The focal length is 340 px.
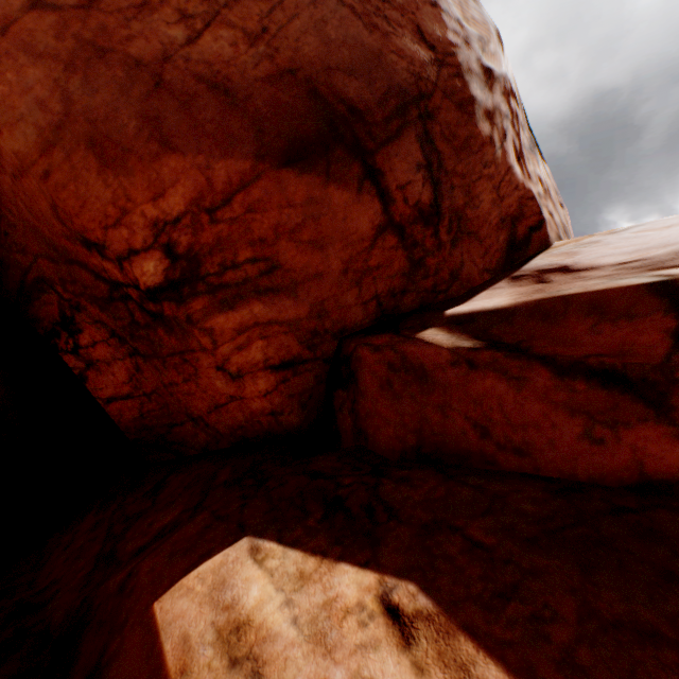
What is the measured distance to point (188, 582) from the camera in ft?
10.8

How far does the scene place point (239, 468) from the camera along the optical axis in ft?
16.4

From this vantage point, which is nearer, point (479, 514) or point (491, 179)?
point (479, 514)

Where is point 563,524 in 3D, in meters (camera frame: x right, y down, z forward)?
(1.94, 1.60, 2.94)

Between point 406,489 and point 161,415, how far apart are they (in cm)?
476

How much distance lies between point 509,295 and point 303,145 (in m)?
3.72

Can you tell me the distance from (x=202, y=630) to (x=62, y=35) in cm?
676

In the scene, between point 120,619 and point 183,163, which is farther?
point 183,163

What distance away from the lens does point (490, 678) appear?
7.25 ft

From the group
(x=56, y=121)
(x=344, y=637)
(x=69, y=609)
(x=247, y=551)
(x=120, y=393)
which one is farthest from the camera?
(x=120, y=393)

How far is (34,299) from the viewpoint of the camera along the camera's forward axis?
5836mm

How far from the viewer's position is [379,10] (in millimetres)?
4914

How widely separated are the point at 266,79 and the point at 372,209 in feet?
7.25

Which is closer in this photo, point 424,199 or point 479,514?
point 479,514

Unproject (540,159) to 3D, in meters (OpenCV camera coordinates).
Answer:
(4.83, -4.32, 8.16)

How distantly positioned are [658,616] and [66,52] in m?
7.96

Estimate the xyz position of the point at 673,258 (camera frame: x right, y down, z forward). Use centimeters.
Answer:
(445, -108, 453)

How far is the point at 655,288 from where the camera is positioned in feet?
12.3

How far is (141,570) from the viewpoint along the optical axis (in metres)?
3.57

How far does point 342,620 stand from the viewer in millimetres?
2709

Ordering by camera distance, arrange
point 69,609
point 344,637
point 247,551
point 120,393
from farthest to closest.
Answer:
point 120,393
point 69,609
point 247,551
point 344,637

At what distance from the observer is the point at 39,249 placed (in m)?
5.36

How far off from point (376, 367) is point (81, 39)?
5647mm
